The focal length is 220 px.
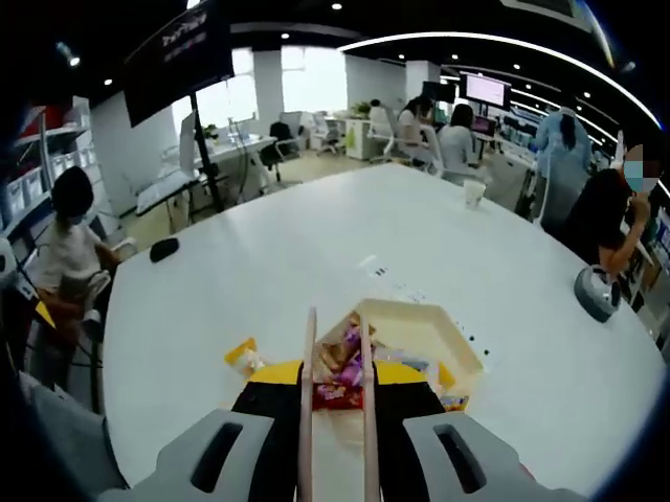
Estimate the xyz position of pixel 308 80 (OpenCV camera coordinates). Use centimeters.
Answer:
(-68.0, -399.2, 373.4)

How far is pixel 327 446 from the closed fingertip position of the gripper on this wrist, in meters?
0.163

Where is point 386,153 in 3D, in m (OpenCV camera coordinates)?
(0.518, -1.138, 2.164)

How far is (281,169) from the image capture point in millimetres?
3366

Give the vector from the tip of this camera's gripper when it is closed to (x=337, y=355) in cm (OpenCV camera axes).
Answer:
(-1.3, 6.2, 12.5)

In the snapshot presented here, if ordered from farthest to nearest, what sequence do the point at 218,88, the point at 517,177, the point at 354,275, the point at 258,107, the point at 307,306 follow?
the point at 258,107 > the point at 218,88 > the point at 517,177 > the point at 354,275 > the point at 307,306

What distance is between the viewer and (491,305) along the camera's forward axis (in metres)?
0.317

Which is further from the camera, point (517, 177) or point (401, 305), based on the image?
point (517, 177)

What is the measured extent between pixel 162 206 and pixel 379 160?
12.543 feet

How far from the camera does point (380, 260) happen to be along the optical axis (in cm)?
41.9

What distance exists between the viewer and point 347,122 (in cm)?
341.2

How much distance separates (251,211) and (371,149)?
346.2 cm

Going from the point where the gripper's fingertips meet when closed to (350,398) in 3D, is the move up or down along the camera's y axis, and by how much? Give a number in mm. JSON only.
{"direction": "down", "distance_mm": 90}

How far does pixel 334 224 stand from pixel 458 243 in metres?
0.297

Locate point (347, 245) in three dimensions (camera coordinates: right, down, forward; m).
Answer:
(0.017, -0.028, 0.462)

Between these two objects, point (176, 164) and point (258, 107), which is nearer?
point (176, 164)

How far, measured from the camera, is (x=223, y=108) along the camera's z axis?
314.5cm

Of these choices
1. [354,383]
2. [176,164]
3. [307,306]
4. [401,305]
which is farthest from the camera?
[176,164]

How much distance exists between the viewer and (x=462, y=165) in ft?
4.945

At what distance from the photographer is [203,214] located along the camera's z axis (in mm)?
2366

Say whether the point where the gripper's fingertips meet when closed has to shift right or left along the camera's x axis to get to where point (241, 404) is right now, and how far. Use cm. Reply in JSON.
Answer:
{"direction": "left", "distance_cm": 4.4}

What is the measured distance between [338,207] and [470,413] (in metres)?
0.549

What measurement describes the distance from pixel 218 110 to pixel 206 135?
208.4cm

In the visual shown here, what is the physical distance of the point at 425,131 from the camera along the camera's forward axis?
149.1 cm

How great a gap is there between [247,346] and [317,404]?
0.435 ft

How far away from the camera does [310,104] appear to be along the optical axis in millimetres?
4098

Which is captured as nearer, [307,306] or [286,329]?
[286,329]
